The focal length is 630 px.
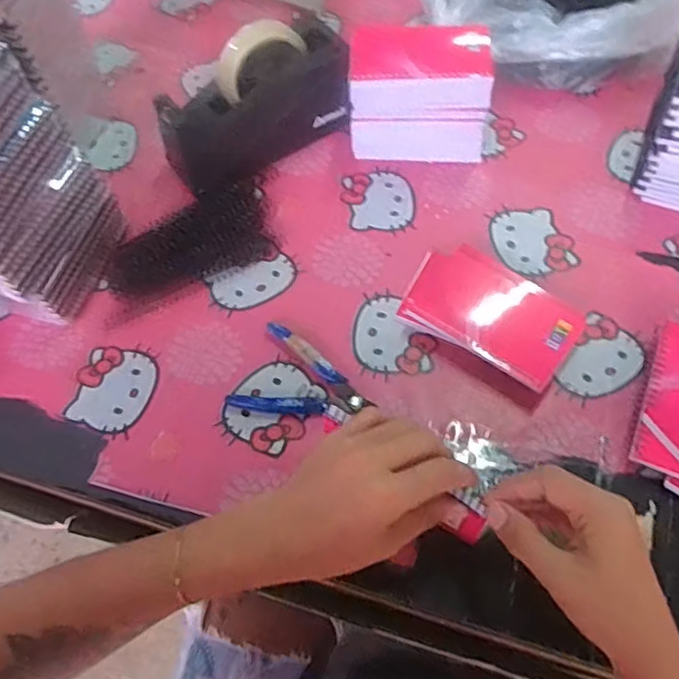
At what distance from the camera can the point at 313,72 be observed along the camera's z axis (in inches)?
25.19

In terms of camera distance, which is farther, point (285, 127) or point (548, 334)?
point (285, 127)

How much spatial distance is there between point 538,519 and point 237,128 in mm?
470

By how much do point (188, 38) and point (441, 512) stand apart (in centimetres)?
69.7

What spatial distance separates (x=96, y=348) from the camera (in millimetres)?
578

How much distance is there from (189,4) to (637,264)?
66.2cm

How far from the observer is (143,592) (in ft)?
1.279

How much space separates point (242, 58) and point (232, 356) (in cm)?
29.0

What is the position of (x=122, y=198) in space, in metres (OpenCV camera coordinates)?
(-0.232, -0.150, 0.673)

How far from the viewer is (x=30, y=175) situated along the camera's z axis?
19.85 inches

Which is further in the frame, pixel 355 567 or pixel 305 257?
pixel 305 257

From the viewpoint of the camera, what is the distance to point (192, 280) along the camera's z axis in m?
0.608

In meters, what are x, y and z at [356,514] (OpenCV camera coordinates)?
(0.010, 0.103, 0.373)

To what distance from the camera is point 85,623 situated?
1.278 ft

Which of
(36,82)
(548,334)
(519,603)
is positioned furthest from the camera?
(36,82)

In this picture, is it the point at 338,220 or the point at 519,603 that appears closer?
the point at 519,603

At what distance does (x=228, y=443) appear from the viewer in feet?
1.728

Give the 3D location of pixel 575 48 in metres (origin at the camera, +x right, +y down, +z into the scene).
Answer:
(0.242, -0.299, 0.647)

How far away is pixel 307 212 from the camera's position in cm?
64.3

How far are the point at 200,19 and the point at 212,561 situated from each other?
2.345 feet

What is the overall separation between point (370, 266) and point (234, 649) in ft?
1.256

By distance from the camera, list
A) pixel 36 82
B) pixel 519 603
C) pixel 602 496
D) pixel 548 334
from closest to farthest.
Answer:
pixel 602 496 < pixel 519 603 < pixel 548 334 < pixel 36 82

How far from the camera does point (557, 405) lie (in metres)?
0.526
